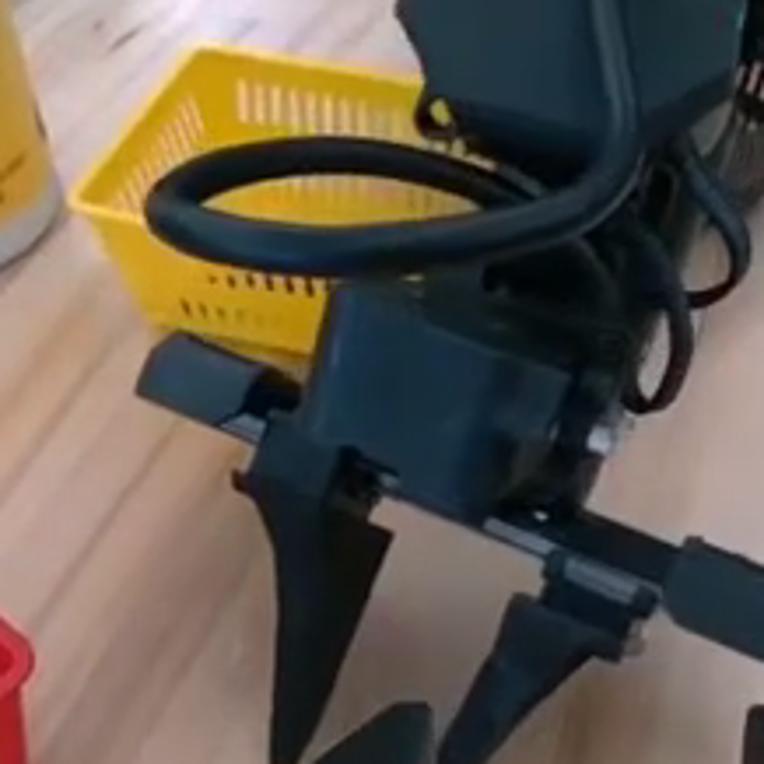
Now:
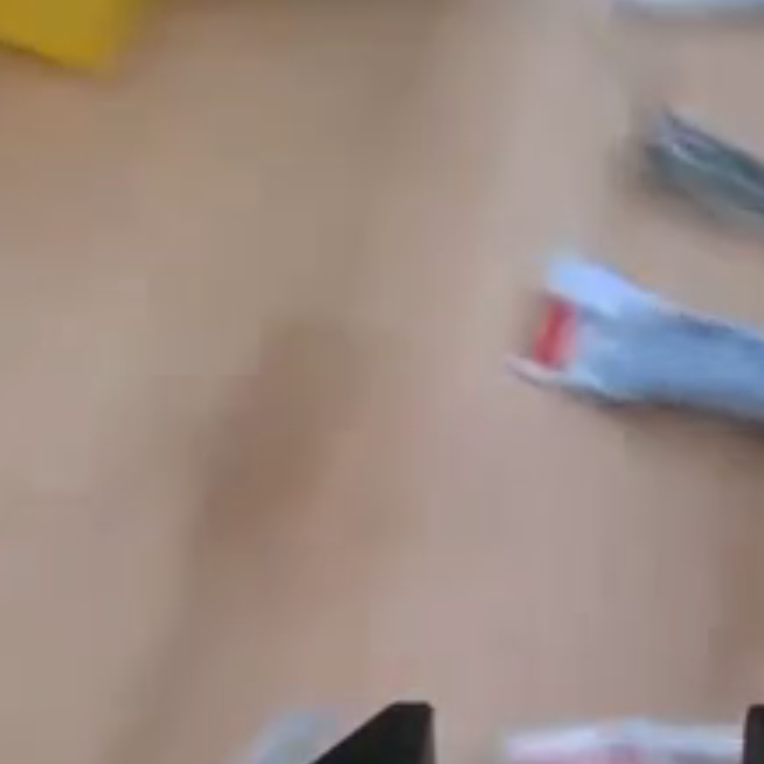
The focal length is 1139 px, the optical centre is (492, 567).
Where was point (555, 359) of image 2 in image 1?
out of view
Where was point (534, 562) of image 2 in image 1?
out of view
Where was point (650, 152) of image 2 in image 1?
out of view
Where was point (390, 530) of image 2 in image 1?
out of view
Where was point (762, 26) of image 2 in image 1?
out of view
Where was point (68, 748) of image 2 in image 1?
out of view
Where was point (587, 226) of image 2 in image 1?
out of view
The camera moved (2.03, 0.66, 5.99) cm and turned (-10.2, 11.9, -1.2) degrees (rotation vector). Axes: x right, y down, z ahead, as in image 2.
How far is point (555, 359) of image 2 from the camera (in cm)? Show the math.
Match in image 1: out of view, so can't triangulate
Depth by eye ≈ 30.2 cm
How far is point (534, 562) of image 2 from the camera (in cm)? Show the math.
Match in image 1: out of view, so can't triangulate
Depth by eye ≈ 27.4 cm
